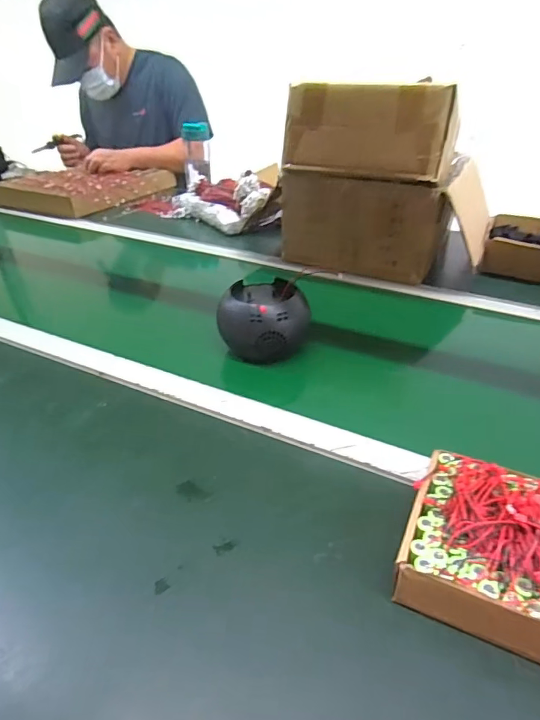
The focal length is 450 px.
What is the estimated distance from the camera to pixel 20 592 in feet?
1.198

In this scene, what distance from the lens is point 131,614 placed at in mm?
349

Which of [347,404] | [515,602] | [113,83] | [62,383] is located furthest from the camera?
[113,83]

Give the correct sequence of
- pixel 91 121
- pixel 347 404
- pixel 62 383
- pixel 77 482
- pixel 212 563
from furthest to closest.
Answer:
pixel 91 121, pixel 347 404, pixel 62 383, pixel 77 482, pixel 212 563

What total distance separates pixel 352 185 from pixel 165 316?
1168 mm

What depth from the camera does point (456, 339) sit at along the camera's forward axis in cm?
94.5

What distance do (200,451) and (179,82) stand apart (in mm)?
1377

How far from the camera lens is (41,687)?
1.019ft

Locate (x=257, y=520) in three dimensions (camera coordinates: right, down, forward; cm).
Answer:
(-1.1, 15.2, 41.8)

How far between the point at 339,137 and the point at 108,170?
884 mm

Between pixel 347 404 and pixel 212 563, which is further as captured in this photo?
pixel 347 404

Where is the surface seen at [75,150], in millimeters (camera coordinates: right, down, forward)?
(-620, -667, 1506)

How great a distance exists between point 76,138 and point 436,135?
1.273 meters

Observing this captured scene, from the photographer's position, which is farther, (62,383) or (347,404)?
(347,404)

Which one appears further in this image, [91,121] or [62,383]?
[91,121]

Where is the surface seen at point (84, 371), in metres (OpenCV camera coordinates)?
(-0.250, 0.017, 0.620)

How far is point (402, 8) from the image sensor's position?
1.553 meters

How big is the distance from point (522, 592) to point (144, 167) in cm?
151.6

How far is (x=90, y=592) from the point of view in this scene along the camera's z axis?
1.197 feet

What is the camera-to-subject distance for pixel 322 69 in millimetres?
1623

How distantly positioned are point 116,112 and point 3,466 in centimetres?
142.9

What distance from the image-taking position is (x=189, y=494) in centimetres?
44.7

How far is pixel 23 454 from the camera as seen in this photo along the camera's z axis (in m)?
0.494
